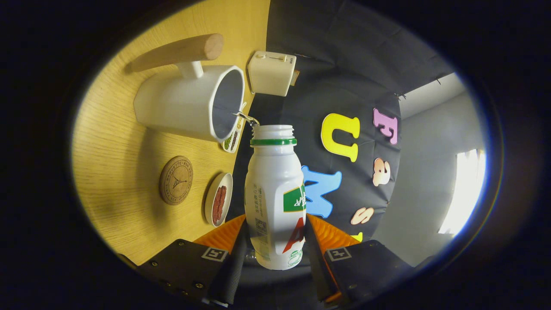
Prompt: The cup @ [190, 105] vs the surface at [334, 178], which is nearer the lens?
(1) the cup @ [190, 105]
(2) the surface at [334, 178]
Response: (1)

